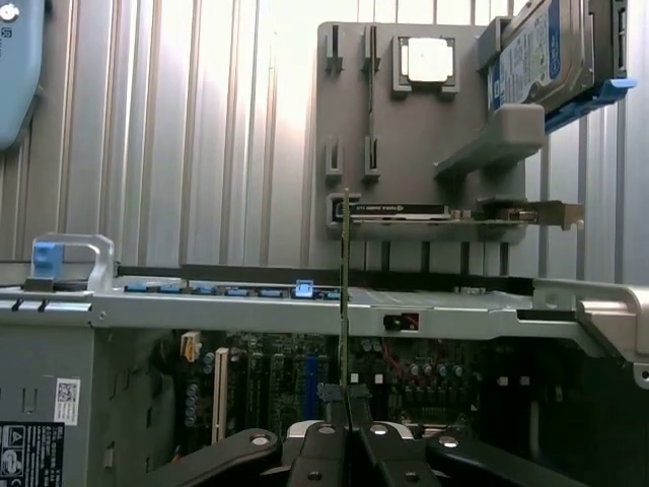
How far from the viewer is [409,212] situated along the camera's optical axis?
315 mm

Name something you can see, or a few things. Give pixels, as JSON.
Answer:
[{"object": "ram", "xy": [345, 294]}]

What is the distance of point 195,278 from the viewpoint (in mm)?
372

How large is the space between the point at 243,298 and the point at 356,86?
0.262 metres

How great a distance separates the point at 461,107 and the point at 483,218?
0.137 m

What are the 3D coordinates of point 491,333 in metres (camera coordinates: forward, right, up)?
(0.227, 0.096, -0.049)

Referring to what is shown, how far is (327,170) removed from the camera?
14.47 inches

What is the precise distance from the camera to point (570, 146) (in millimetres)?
404

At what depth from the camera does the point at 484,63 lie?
1.266ft

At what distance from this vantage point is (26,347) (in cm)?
22.2

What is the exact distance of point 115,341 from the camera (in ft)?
0.816

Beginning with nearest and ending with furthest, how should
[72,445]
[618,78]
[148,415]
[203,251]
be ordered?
[72,445], [618,78], [148,415], [203,251]

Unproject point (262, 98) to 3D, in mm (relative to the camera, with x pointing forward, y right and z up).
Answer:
(395, -61, 148)

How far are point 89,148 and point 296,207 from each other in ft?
0.694

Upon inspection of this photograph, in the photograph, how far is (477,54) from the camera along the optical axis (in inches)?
15.63

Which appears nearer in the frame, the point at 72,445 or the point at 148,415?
the point at 72,445

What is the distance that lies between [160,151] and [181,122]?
35mm

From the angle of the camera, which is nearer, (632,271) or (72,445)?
(72,445)
